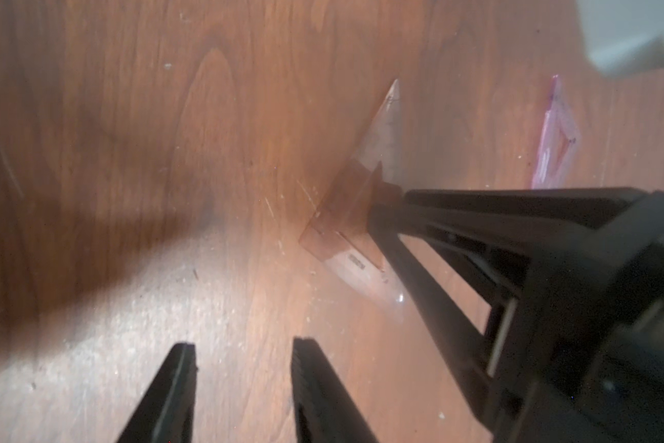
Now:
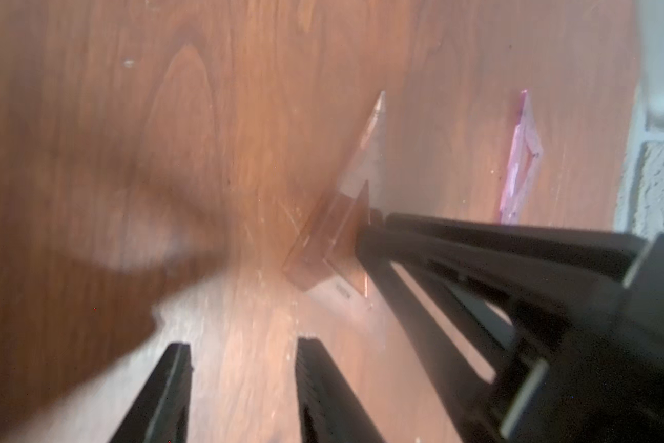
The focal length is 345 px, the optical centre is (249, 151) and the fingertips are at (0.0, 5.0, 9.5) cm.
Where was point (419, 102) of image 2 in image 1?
[435, 89]
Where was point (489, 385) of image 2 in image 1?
[482, 335]
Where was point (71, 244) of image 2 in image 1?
[126, 210]
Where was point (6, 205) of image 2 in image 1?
[79, 178]
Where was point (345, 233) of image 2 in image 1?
[357, 210]
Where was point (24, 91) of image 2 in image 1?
[91, 90]
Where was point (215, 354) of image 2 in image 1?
[242, 310]
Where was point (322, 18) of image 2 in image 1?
[333, 18]
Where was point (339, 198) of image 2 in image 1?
[352, 178]
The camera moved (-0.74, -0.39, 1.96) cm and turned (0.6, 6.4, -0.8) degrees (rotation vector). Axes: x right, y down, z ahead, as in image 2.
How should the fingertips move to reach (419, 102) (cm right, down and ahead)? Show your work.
Same point in image 1: (435, 89)
Lens distortion: small
With the camera's turn undone = (435, 89) rotated by (-0.6, -6.4, 0.8) degrees = (388, 98)
Parallax in x = 388 - 419 = -31 px
Pixels from centre = 388 - 249 = 139 px
Depth = (focal length * move right - pixels from centre * move ahead) / parallax = (345 * (-0.74) - 139 * 1.96) / (-31) = (-255.3 - 272.44) / (-31) = -527.74 / (-31) = 17.0 cm
Right of the camera = (x - centre x) * depth / focal length = (419 - 249) * 17.0 / 345 = 8.4 cm
Down from the camera = (y - centre y) * depth / focal length = (102 - 151) * 17.0 / 345 = -2.4 cm
From the fingertips = (right, down, depth) - fingertips = (8.4, -2.4, 17.0) - (0.0, 5.0, 9.5) = (8.4, -7.4, 7.5) cm
If I closed now, would that point be between the fingertips? no
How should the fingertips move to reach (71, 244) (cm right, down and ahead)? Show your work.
Same point in image 1: (126, 210)
Lens distortion: small
With the camera's turn undone = (126, 210) rotated by (-0.6, -6.4, 0.8) degrees = (79, 215)
Parallax in y = 215 - 244 = -29 px
Pixels from centre = 215 - 151 = 64 px
Depth = (focal length * move down - pixels from centre * move ahead) / parallax = (345 * (-0.39) - 64 * 1.96) / (-29) = (-134.55 - 125.44) / (-29) = -259.99 / (-29) = 9.0 cm
Right of the camera = (x - centre x) * depth / focal length = (71 - 249) * 9.0 / 345 = -4.6 cm
Down from the camera = (y - centre y) * depth / focal length = (244 - 151) * 9.0 / 345 = 2.4 cm
From the fingertips = (right, down, depth) - fingertips = (-4.6, 2.4, 9.0) - (0.0, 5.0, 9.5) = (-4.6, -2.6, -0.5) cm
If I closed now, would that point be between the fingertips? no
